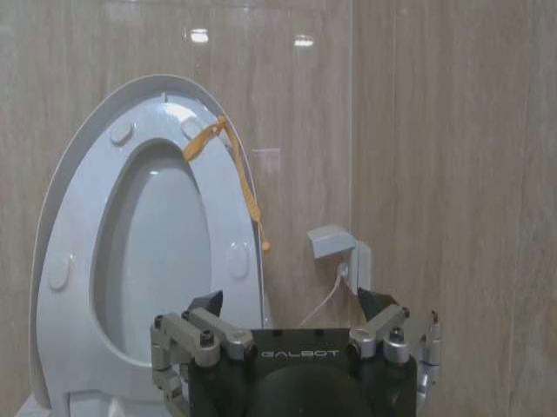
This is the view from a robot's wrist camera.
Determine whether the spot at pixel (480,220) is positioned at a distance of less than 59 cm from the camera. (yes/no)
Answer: Yes.
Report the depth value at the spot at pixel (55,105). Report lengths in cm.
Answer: 75 cm.
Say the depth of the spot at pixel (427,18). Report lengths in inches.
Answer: 19 in.
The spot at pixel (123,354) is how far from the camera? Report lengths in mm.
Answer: 475 mm.
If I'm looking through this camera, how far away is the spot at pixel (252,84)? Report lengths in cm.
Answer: 82 cm.
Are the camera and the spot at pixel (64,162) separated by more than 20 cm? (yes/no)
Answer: Yes.
